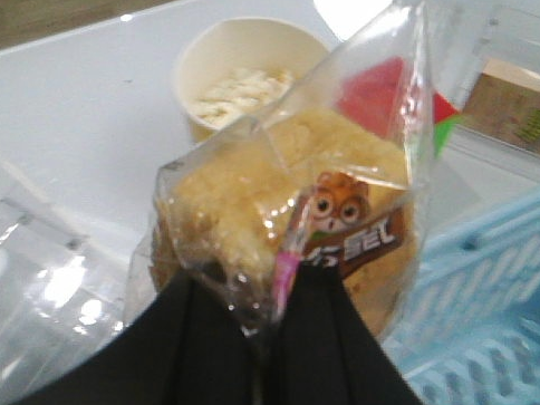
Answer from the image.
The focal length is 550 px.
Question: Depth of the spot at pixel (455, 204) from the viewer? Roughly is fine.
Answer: 543 millimetres.

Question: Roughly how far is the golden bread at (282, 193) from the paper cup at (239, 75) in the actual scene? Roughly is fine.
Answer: 362 millimetres.

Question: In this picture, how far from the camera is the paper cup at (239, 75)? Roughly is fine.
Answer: 454 millimetres.

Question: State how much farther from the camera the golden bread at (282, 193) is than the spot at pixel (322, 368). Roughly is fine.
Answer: 27 millimetres.

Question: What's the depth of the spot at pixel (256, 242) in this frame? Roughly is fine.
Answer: 101 millimetres.

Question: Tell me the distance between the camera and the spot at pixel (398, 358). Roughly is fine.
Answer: 425 millimetres.

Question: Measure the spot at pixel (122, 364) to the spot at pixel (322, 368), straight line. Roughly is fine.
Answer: 29 millimetres.

